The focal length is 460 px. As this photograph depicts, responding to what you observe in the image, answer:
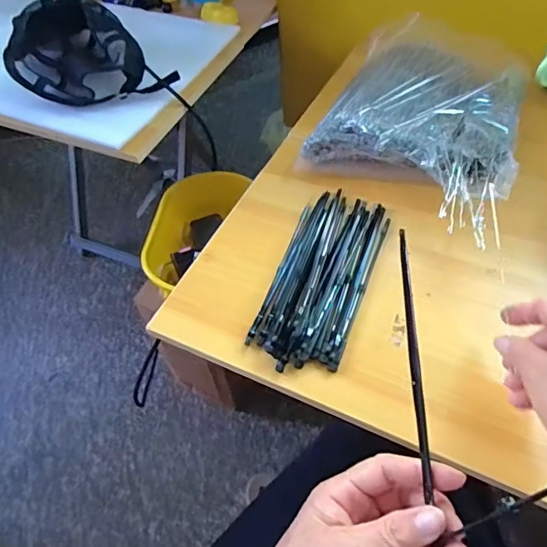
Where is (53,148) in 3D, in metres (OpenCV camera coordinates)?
(-0.676, -0.384, 1.409)

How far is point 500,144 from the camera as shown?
463 mm

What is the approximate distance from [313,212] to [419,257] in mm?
115

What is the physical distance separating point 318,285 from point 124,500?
63.7cm

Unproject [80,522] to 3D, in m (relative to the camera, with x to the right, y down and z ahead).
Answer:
(-0.330, 0.425, 0.805)

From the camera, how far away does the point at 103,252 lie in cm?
112.7

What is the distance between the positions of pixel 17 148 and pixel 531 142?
1446mm

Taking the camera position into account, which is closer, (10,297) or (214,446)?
(214,446)

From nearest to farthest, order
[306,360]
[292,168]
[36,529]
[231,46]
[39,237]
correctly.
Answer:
[306,360] → [292,168] → [231,46] → [36,529] → [39,237]

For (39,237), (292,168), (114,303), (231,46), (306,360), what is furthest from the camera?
(39,237)

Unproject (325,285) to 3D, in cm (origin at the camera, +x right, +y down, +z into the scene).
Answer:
(4.7, 1.1, 41.5)

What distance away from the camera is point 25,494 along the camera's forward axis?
0.835 meters

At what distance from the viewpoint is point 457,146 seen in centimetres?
45.7

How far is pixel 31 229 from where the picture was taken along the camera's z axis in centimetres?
124.7

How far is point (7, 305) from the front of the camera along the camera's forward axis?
1.096m

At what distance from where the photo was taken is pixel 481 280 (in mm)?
418

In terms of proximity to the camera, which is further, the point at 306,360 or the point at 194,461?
the point at 194,461

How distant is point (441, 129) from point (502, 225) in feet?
0.376

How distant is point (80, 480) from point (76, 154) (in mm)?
689

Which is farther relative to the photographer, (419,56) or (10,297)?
(10,297)

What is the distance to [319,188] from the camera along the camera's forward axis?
49.7cm

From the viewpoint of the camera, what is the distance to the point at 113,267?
1.125 m

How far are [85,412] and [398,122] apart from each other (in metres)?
0.795
